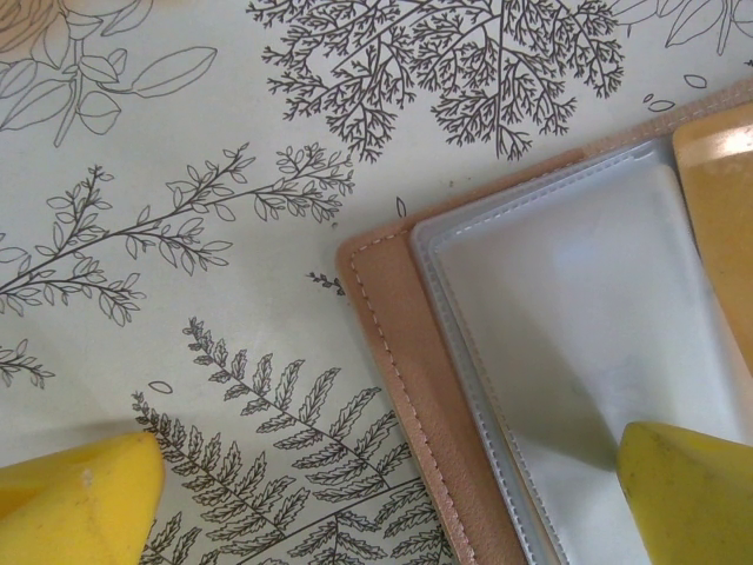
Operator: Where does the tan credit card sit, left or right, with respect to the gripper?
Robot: right
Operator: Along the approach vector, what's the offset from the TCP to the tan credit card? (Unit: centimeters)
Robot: 3.6
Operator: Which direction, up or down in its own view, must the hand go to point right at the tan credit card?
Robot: up
